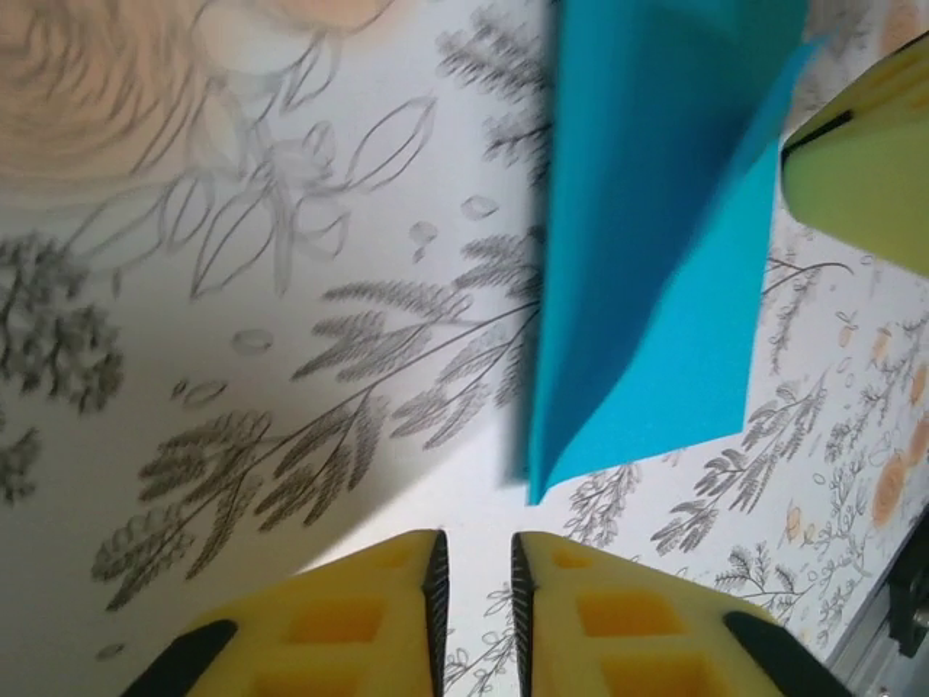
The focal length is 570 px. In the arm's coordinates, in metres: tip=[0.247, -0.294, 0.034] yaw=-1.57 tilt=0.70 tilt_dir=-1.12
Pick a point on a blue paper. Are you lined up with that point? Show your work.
Blue paper: at (675, 87)
Where the gripper would land if lowered straight down: (416, 513)
Error right in the image ≈ 0.068 m
Error up in the image ≈ 0.086 m
Image right, in the arm's axes = (cos(yaw), sin(yaw)) = (cos(-1.57), sin(-1.57)) = (0.001, -1.000)
Image up, in the arm's axes = (-sin(yaw), cos(yaw)) = (1.000, 0.001)
Move = error right * image right + error up * image up = 0.068 * (0.001, -1.000) + 0.086 * (1.000, 0.001) = (0.086, -0.068) m
New position = tip + move = (0.247, -0.294) + (0.086, -0.068) = (0.333, -0.362) m
Distance to move = sqrt(0.086^2 + (-0.068)^2) = 0.110 m
Lined up (within 0.02 m)? 0.110 >= 0.02, so no
